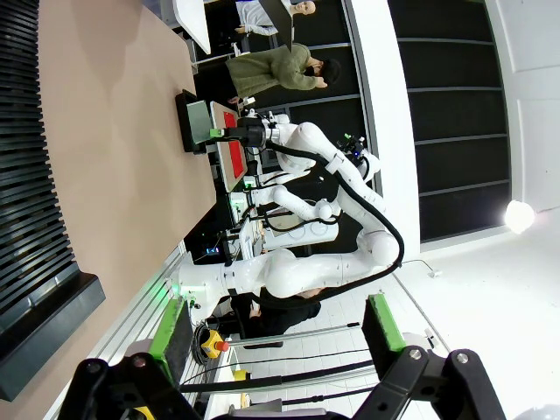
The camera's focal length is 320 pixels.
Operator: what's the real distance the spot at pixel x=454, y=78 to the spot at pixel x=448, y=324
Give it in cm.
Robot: 387.3 cm
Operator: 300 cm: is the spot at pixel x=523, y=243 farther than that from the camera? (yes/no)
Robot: yes
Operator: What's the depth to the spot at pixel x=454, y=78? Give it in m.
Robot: 4.406 m
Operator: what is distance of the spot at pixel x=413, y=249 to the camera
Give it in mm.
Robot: 5001 mm
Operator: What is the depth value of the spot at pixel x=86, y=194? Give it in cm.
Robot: 36.7 cm
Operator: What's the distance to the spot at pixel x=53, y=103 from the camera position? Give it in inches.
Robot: 11.9 in
